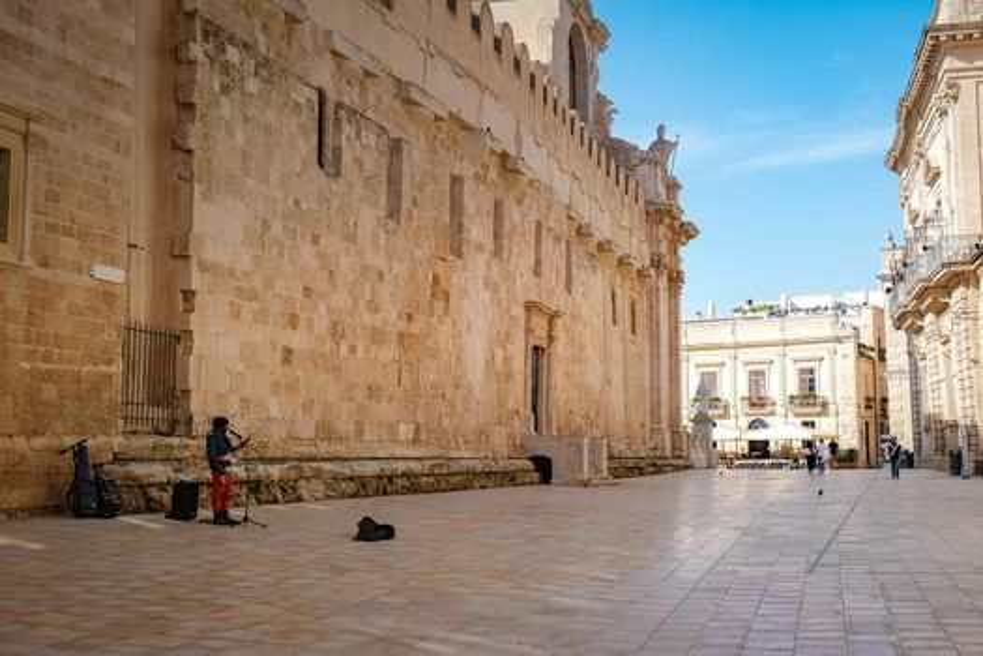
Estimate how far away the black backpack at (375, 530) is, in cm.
920.3
